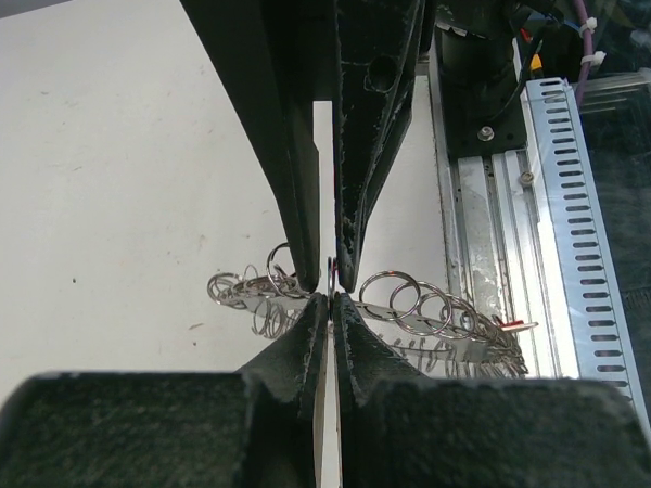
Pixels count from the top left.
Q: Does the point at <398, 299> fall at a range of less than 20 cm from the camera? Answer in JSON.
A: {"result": false}
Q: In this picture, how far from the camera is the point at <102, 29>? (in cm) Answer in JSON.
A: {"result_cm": 59}
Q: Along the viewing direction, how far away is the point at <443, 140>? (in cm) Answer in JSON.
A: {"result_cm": 40}
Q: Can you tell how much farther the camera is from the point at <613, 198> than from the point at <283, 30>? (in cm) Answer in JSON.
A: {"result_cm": 24}
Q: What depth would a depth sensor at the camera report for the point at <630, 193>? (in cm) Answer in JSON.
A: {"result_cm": 34}
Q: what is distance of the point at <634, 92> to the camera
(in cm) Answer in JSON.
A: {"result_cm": 37}
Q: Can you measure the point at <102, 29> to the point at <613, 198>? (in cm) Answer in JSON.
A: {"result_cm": 65}
